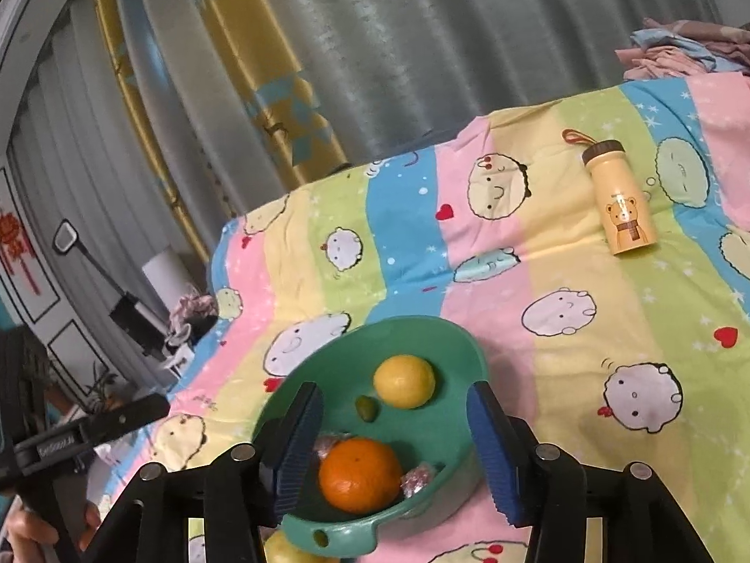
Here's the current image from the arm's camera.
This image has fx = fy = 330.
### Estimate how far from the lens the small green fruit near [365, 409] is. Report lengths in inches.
12.8 in

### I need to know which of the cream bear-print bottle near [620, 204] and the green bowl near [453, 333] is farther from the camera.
The cream bear-print bottle

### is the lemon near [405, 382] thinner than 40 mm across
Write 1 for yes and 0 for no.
0

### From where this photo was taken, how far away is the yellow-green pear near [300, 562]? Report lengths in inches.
6.7 in

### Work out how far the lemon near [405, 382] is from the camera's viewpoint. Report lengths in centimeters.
29.6 cm

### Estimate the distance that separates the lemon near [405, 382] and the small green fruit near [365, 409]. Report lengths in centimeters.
6.0 cm

